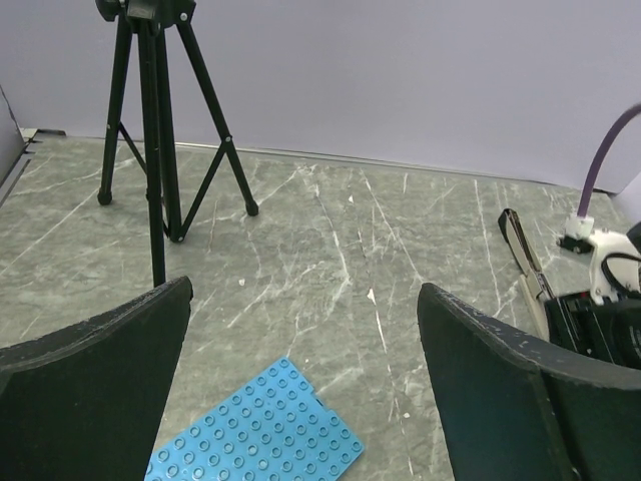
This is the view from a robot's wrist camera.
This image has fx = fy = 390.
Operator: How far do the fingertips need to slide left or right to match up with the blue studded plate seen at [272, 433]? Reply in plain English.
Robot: To be in line with the blue studded plate, the fingertips should slide 4.0 centimetres to the left.
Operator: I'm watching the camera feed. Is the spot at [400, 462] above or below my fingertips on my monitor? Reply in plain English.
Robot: The spot at [400, 462] appears below the fingertips in the shot.
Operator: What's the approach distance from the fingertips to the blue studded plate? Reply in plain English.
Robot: Along where the gripper points, the separation between its tips and the blue studded plate is 1.8 centimetres.
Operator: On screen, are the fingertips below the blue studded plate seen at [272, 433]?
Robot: No.
